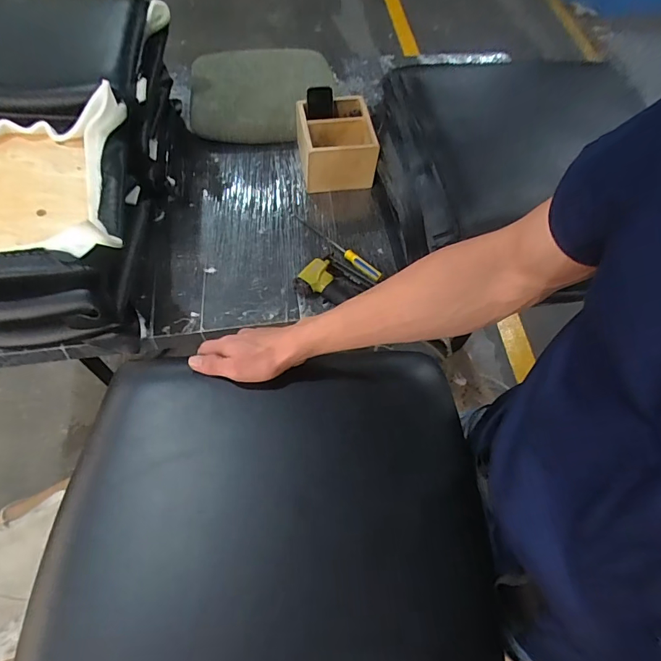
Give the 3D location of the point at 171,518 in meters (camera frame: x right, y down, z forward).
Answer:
(-0.160, 0.189, 0.416)

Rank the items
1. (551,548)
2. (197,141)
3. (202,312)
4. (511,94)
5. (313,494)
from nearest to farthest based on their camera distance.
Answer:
(551,548) < (313,494) < (202,312) < (511,94) < (197,141)

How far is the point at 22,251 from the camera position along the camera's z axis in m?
0.803

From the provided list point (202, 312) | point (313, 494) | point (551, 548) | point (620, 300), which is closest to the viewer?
point (620, 300)

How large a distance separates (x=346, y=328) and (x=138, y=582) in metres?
0.312

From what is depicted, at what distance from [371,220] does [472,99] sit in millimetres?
395

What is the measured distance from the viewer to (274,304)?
1.040 metres

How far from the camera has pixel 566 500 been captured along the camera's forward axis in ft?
0.953

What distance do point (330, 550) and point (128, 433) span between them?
0.245 m

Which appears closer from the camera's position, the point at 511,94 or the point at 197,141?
the point at 511,94

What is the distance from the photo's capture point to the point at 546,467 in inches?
12.76

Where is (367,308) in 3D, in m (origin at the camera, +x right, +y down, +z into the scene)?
(0.037, -0.022, 0.440)

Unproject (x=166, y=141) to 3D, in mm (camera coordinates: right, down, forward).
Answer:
(-466, -535, 1218)

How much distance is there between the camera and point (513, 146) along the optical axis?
1.078 m

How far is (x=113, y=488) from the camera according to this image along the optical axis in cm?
41.6

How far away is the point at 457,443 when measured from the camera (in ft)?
1.608

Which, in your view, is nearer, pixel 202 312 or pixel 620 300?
pixel 620 300

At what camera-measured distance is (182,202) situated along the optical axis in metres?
1.198

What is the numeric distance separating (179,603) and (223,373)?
22.4 cm

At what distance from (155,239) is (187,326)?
273mm

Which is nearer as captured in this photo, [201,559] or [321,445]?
[201,559]

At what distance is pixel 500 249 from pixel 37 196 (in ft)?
3.084

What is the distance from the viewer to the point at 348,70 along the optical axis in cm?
161.2
